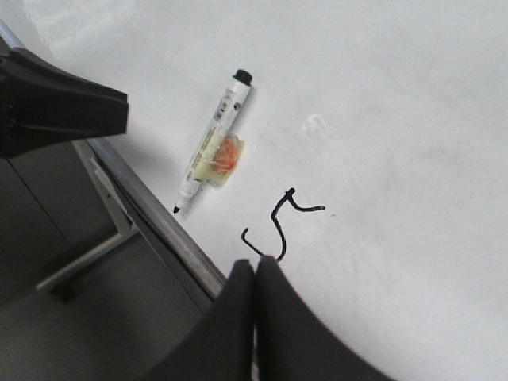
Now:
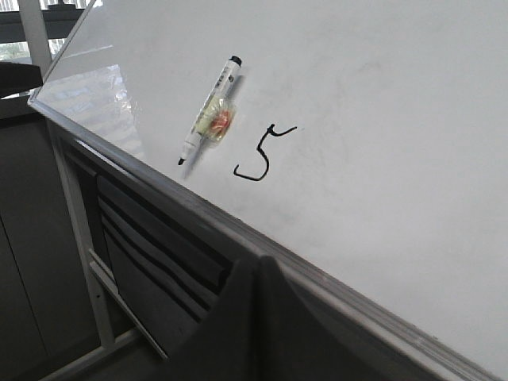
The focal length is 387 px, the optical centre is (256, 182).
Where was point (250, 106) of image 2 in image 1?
[263, 146]
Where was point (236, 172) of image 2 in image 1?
[244, 238]
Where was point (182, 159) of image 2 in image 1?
[177, 208]
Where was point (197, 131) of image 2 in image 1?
[194, 177]
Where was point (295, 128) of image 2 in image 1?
[323, 208]
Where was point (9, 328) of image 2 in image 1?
[27, 228]
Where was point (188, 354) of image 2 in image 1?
on the gripper
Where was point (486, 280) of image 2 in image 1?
out of view
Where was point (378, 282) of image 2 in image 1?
out of view
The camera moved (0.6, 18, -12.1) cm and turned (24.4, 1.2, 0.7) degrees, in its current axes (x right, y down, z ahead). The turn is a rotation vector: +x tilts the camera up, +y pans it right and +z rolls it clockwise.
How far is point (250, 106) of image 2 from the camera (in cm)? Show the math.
Match in image 1: (263, 146)
Lens distortion: small
Corrected for the turn = (263, 146) rotated by (-24.4, -1.2, -0.7) degrees = (256, 316)
Disparity in y = 316 - 106 = 210 px
Pixels from centre = 316 - 182 = 134 px
Depth = (focal length · move down - pixels from centre · move ahead) / disparity = (387 · 18 - 134 · (-12.1)) / 210 = (6966 - (-1621.4)) / 210 = 8587.4 / 210 = 40.9 cm
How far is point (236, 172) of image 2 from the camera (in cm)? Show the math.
Match in image 1: (244, 238)
Lens distortion: small
Corrected for the turn = (244, 238) rotated by (-24.4, -1.2, -0.7) degrees = (235, 430)
Disparity in y = 430 - 172 = 258 px
Pixels from centre = 430 - 182 = 248 px
Depth = (focal length · move down - pixels from centre · move ahead) / disparity = (387 · 18 - 248 · (-12.1)) / 258 = (6966 - (-3000.8)) / 258 = 9966.8 / 258 = 38.6 cm
